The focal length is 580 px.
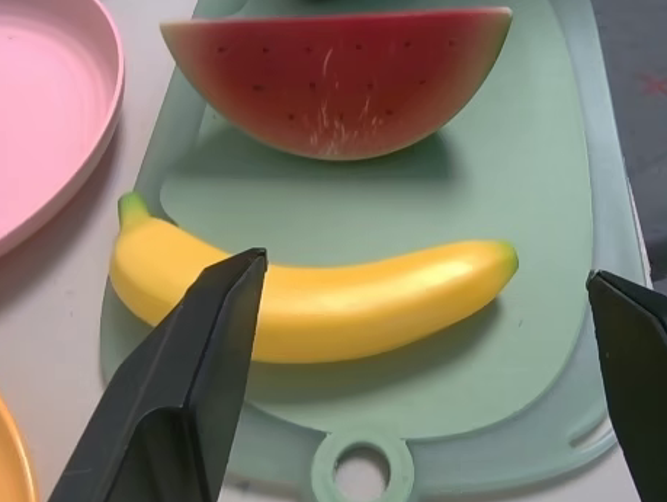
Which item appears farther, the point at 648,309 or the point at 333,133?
the point at 333,133

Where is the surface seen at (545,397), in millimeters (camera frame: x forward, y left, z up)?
(188, -71, -49)

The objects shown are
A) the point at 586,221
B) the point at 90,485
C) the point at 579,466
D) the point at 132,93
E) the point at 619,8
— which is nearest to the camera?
the point at 90,485

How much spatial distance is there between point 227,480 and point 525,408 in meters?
0.101

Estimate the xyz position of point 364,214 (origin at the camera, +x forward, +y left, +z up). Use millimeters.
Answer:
(230, -13, 15)

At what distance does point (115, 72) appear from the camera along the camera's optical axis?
0.843ft

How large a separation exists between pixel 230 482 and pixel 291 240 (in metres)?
0.089

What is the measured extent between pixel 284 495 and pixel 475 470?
6.2cm

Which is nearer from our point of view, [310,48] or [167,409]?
[167,409]

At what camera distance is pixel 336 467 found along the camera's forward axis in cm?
18.4

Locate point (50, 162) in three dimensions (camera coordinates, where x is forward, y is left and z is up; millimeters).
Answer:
(253, 120, 38)

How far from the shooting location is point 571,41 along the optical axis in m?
0.269

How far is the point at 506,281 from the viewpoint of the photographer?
0.189m

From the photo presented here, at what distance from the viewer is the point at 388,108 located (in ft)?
0.701

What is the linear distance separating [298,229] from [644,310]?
0.493ft

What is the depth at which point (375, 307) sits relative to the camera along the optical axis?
18.4 cm

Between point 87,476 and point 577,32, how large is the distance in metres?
0.282

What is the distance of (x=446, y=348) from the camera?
19.8 cm

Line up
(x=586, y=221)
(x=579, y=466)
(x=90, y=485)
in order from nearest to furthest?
(x=90, y=485), (x=579, y=466), (x=586, y=221)

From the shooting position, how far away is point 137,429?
3.15 inches

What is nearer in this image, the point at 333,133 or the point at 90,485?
the point at 90,485

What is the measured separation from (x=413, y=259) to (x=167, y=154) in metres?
0.124

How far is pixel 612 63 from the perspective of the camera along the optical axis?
123.4 cm
